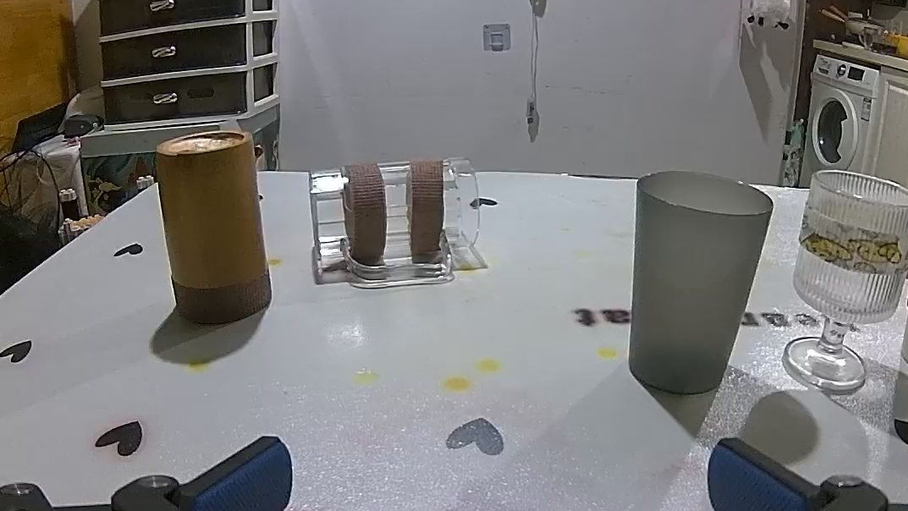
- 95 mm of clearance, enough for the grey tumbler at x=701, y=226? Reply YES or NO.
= YES
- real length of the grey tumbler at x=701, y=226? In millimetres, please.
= 129
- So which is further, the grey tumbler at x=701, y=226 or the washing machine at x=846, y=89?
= washing machine
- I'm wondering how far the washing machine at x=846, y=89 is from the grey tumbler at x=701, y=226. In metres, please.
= 3.002
